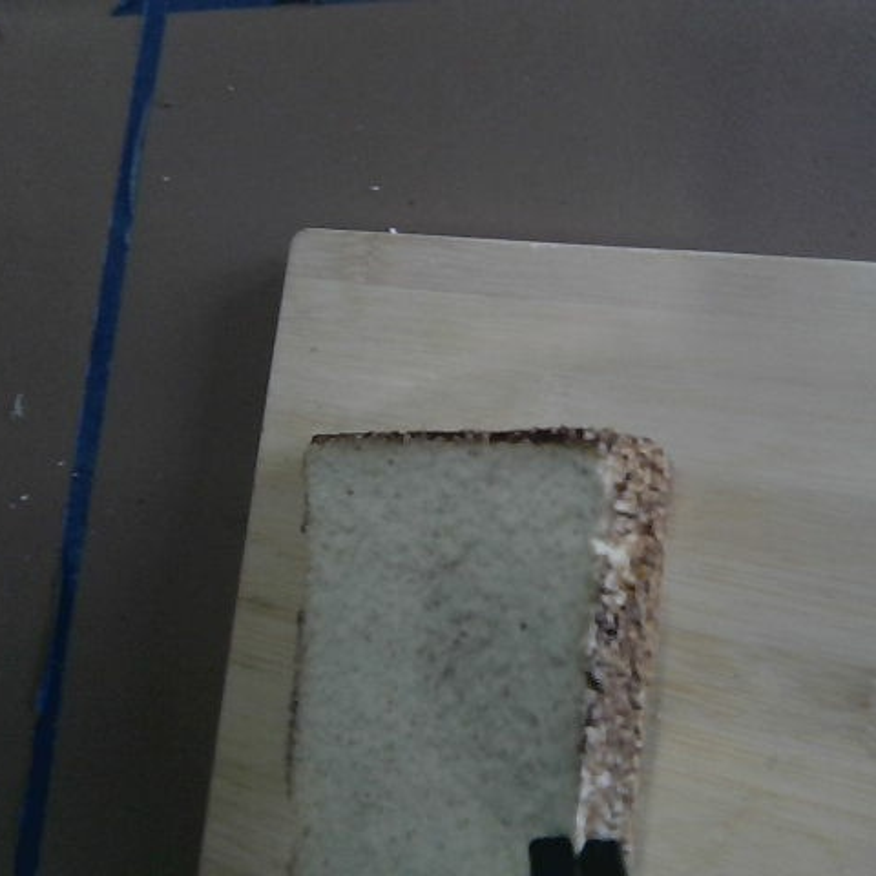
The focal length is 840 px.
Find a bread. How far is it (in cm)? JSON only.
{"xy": [482, 583], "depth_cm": 16.9}
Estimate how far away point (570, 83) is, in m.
0.243
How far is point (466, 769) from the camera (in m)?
0.167
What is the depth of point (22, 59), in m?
0.314
